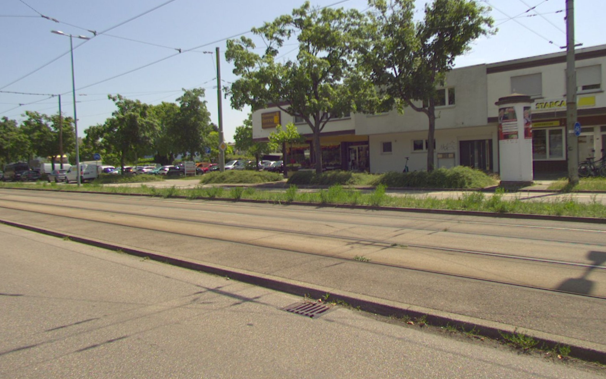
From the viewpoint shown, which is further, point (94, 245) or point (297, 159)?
point (297, 159)

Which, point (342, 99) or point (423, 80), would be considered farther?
point (342, 99)

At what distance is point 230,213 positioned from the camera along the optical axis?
13.3 metres

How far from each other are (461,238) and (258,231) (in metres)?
4.24

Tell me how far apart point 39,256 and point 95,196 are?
17197 millimetres

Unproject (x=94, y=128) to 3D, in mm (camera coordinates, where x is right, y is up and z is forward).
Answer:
(-22701, 6469, 46668)

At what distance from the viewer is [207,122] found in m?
48.9

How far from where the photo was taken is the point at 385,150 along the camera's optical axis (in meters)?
34.0

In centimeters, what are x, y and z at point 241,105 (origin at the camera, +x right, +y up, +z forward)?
(-414, 553, 2893)

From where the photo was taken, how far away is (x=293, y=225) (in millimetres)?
10166

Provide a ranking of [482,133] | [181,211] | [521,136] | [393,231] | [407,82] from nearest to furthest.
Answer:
[393,231] < [181,211] < [521,136] < [407,82] < [482,133]

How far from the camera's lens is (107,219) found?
13043 millimetres

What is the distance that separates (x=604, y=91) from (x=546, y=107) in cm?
282

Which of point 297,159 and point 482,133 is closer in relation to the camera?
point 482,133

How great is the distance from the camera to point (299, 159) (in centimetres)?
4073

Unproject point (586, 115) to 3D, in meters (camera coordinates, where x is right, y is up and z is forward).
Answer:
(16.46, 4.15, 24.66)

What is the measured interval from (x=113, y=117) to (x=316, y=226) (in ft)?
144

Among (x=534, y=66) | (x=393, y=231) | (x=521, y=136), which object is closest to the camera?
(x=393, y=231)

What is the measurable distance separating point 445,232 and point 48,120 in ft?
206

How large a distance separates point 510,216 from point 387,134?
23.3 metres

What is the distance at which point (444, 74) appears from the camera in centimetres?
2618

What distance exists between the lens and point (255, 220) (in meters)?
11.3

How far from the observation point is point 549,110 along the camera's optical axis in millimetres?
24537
